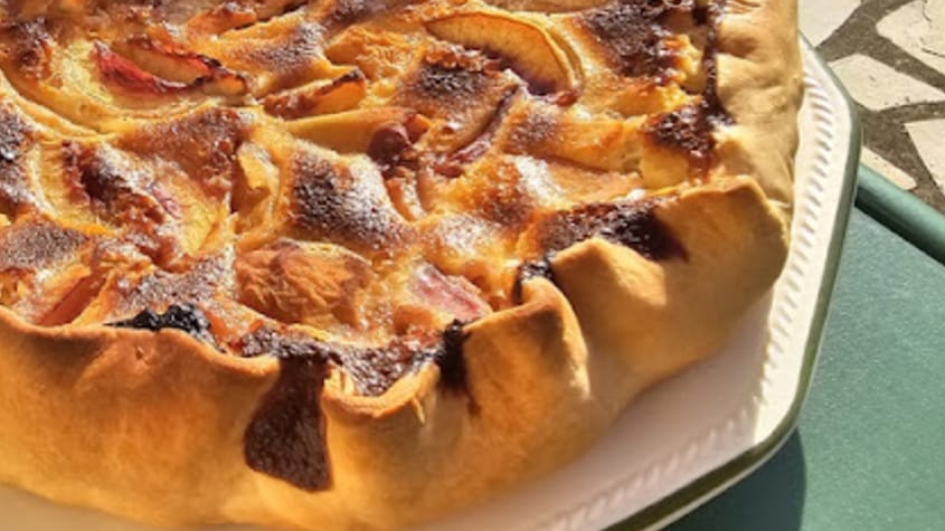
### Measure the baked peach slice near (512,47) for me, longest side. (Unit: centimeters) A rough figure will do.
5 cm

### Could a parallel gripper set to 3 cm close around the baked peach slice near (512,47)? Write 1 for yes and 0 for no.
1

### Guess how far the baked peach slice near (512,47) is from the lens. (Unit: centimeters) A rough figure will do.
62 cm

